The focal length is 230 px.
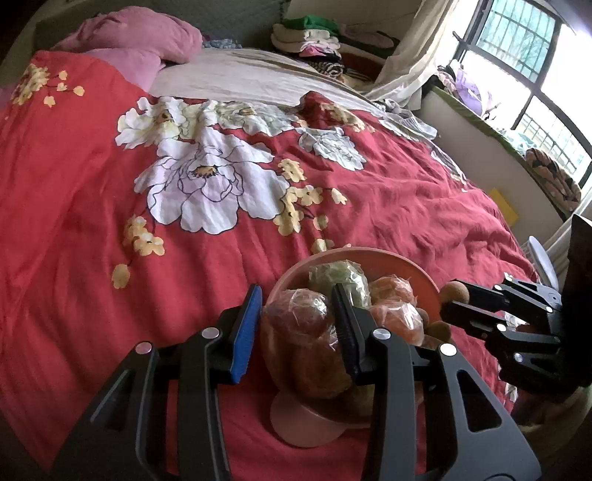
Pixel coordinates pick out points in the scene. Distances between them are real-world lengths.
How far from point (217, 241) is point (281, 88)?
56.0cm

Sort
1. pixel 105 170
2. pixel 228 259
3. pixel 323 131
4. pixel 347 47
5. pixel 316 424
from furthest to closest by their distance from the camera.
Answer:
pixel 347 47
pixel 323 131
pixel 105 170
pixel 228 259
pixel 316 424

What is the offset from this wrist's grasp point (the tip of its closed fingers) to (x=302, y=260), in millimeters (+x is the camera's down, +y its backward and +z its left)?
(-18, -28, -5)

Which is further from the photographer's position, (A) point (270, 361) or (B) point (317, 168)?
(B) point (317, 168)

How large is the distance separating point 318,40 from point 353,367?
5.637 feet

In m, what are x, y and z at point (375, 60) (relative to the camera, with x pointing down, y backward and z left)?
(-1.310, -1.250, -0.599)

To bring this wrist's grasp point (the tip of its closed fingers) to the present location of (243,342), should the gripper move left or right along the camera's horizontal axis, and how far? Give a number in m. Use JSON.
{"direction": "left", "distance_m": 0.020}

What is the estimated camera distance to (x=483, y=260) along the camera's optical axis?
0.24 metres

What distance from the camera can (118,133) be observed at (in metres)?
0.21

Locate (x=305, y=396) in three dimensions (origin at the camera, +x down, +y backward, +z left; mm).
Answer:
(92, -107, -6)

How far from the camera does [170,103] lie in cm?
27.1

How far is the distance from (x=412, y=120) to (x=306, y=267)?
4.830ft

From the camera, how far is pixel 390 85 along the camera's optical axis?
1.21 metres

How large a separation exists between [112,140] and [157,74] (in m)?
0.50

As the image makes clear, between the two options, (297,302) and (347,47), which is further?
(347,47)

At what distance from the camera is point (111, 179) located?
169 mm

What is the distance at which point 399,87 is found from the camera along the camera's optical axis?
1.21 m

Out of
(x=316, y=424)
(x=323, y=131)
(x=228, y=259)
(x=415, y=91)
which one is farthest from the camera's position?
(x=415, y=91)

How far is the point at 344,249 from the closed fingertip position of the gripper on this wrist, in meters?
0.06

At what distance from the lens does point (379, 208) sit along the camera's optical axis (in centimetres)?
23.5

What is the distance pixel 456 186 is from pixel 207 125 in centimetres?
46.6

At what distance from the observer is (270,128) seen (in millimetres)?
296

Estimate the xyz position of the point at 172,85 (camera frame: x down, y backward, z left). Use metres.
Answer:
(-0.372, -0.409, 0.302)

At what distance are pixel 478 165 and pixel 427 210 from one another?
153.0 centimetres

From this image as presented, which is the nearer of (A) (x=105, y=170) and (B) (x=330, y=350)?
(B) (x=330, y=350)

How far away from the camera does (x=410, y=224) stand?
9.43 inches

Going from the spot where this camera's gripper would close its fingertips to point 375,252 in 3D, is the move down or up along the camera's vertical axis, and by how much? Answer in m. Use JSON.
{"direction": "up", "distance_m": 0.022}
